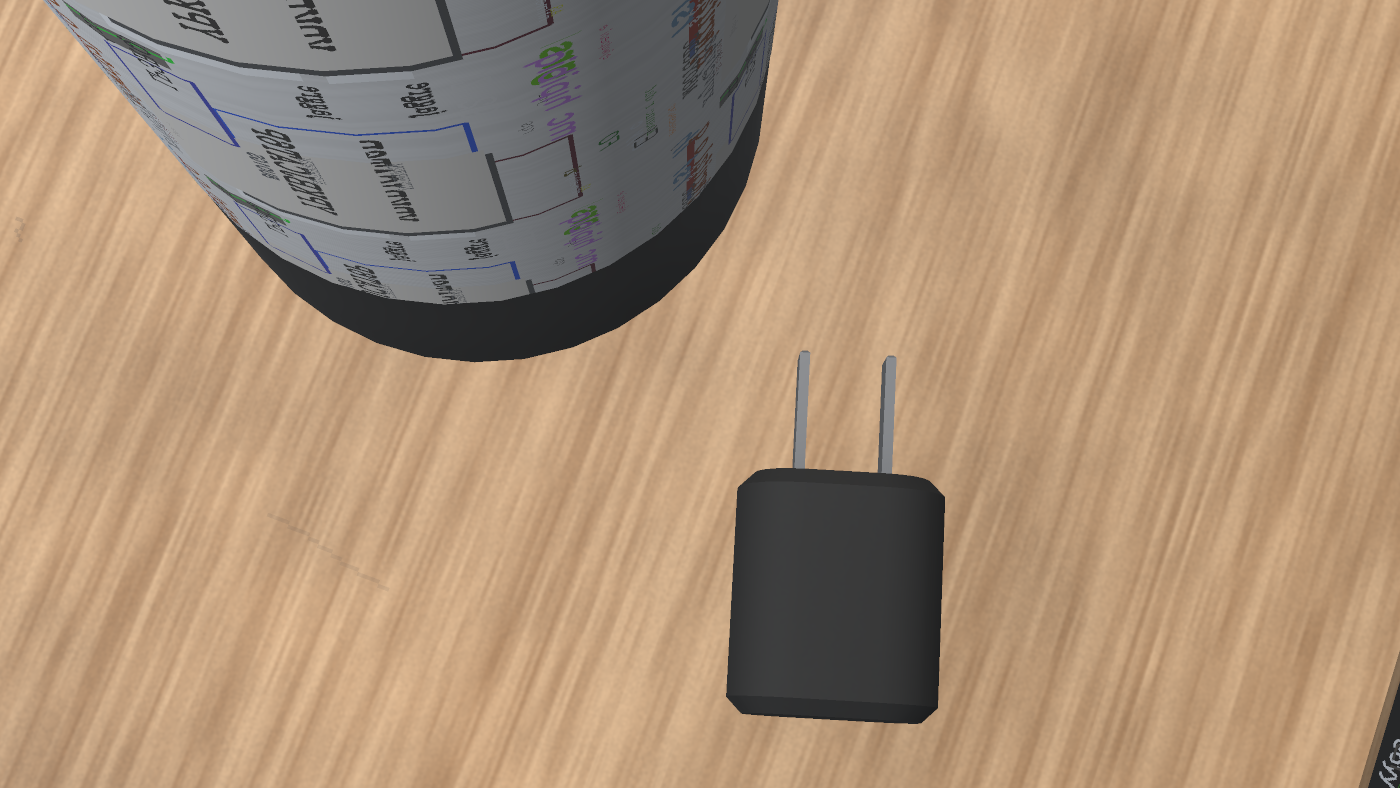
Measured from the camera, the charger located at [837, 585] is 27.4 cm away.
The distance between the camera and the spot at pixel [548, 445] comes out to 30.0 cm.
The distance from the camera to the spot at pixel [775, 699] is 27.2 cm.
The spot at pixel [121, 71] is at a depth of 19.8 cm.
